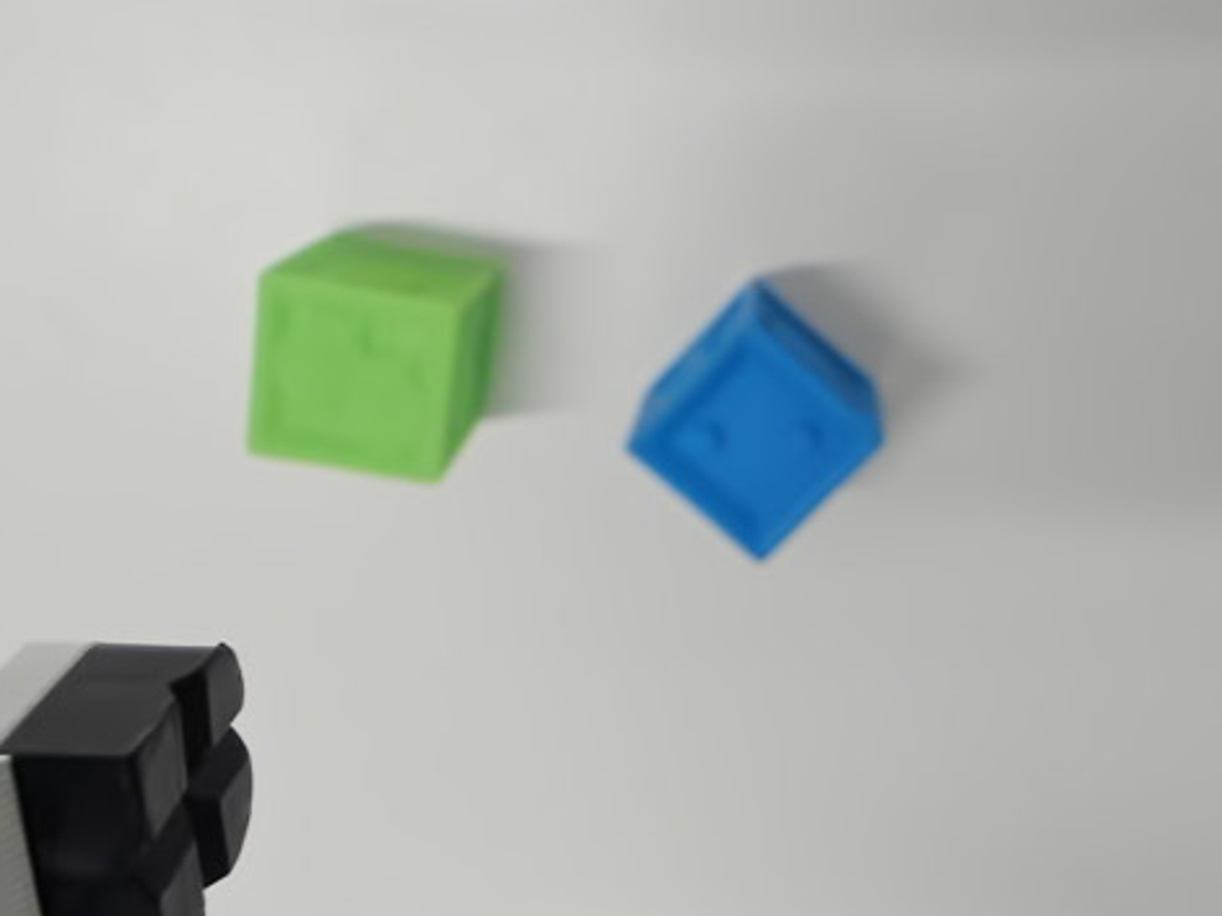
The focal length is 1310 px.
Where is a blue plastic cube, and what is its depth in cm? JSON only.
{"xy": [756, 419], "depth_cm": 37.3}
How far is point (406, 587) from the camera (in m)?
0.443
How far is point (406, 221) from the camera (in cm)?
41.1
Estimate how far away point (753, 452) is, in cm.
37.6
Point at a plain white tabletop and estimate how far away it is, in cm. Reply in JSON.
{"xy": [1109, 53], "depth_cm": 39.4}
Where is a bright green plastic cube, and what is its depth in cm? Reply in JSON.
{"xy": [369, 359], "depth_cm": 36.7}
